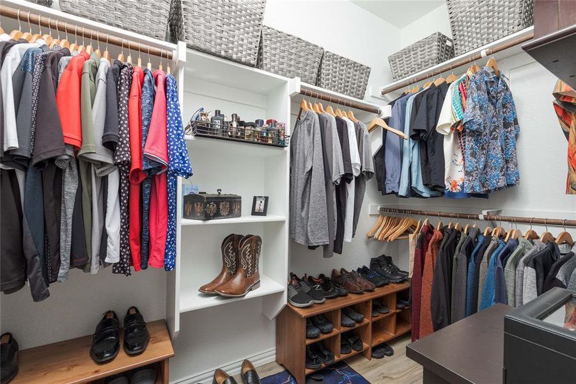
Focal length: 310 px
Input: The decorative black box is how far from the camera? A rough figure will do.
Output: ~1.4 meters
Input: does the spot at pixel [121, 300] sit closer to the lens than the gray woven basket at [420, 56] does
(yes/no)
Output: yes
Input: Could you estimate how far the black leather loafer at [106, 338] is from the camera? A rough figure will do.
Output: ~1.3 meters
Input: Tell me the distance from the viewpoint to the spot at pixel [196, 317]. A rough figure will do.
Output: ~1.6 meters
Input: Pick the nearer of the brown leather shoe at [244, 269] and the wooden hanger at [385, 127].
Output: the brown leather shoe
